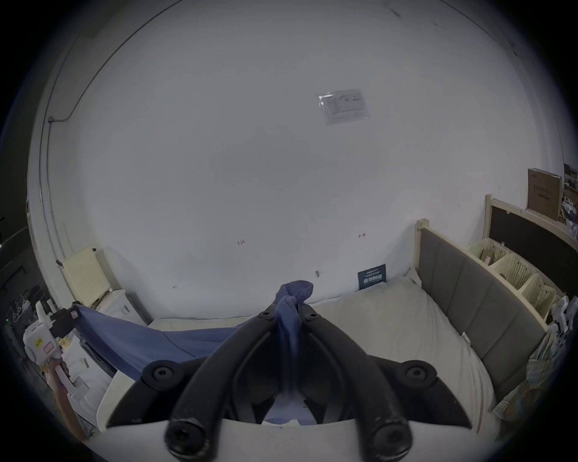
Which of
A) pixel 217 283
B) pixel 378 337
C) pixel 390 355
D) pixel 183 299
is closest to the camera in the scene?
pixel 390 355

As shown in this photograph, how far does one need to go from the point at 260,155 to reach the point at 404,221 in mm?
803

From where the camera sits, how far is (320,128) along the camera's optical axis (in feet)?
2.195

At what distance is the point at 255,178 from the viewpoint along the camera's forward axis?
0.754 meters

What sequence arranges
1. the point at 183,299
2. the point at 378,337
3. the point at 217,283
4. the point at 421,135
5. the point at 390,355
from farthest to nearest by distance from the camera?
the point at 183,299
the point at 217,283
the point at 421,135
the point at 378,337
the point at 390,355

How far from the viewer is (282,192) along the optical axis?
0.772 metres

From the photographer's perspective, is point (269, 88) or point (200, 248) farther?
point (200, 248)

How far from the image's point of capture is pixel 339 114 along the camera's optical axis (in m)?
0.641

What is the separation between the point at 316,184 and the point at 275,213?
237 mm

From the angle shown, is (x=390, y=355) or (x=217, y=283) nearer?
(x=390, y=355)

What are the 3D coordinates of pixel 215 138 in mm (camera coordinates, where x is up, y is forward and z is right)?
(442, 695, -347)

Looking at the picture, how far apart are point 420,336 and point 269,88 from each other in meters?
1.256

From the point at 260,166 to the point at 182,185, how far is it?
440 mm

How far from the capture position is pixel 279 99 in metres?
0.628

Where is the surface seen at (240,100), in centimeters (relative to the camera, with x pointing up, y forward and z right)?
(61.6, 62.8, -22.8)

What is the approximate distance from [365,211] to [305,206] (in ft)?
0.984

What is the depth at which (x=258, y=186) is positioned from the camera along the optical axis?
2.510 ft

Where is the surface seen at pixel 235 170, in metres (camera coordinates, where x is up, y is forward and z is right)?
(0.285, 0.745, -0.250)

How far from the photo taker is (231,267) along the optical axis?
35.66 inches

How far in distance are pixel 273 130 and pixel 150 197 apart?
0.807m

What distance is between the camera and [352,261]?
34.01 inches

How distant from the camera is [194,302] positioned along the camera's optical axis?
1021 mm

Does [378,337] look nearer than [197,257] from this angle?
Yes
